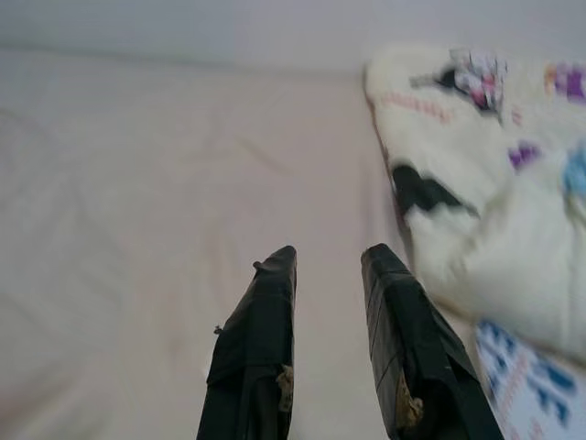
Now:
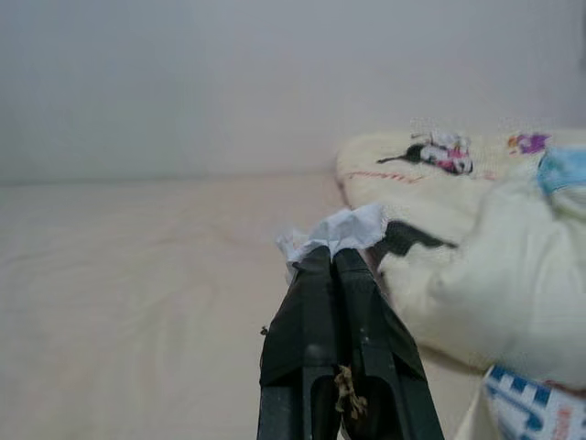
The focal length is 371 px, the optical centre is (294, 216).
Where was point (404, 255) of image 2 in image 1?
[428, 212]
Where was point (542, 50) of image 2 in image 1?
out of view
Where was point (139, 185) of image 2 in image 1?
[161, 71]
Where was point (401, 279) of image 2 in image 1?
[425, 239]
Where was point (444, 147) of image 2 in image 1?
[480, 74]
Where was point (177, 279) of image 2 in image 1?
[225, 203]
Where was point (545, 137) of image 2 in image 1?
[581, 74]
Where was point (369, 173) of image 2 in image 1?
[401, 99]
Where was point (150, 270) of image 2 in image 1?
[199, 191]
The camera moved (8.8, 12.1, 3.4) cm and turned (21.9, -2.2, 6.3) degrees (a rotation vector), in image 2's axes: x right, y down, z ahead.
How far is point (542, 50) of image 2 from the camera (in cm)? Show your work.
Same point in image 1: out of view, so can't triangulate
Estimated depth ≈ 86.8 cm
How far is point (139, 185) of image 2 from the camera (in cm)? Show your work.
Same point in image 1: (161, 71)
Lens distortion: small
Without the rotation = (161, 71) rotated by (-21.9, 2.2, -6.3) degrees = (178, 233)
Shift in y = 233 - 185 = 48 px
Pixels from centre = 233 - 216 = 17 px
Depth = (focal length × move down - pixels from centre × move ahead) / shift = (371 × 12.1 - 17 × 3.4) / 48 = (4489.1 - 57.8) / 48 = 4431.3 / 48 = 92.3 cm
